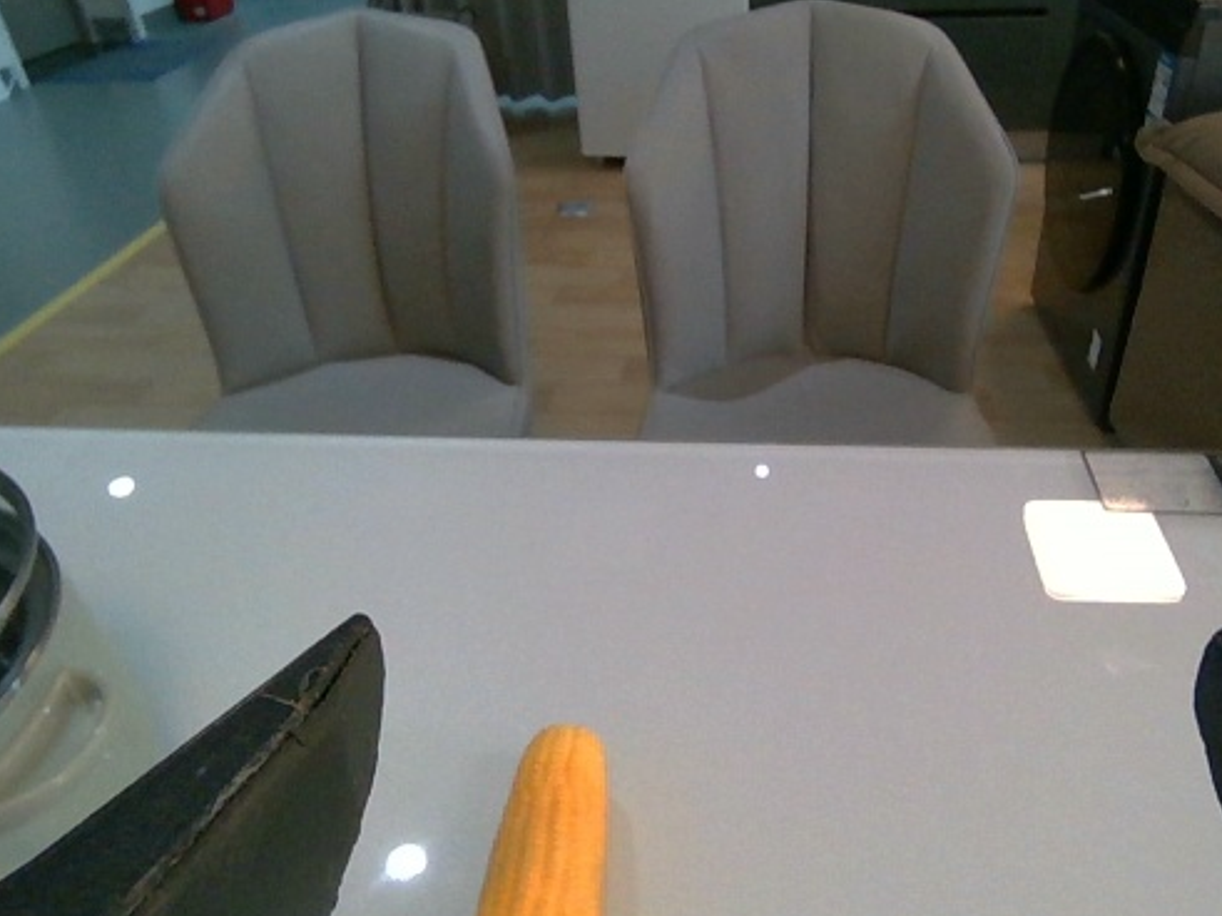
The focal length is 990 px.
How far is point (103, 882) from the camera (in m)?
0.065
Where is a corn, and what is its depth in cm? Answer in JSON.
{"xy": [538, 887], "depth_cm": 38.3}
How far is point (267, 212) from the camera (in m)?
1.229
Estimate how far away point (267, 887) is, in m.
0.078
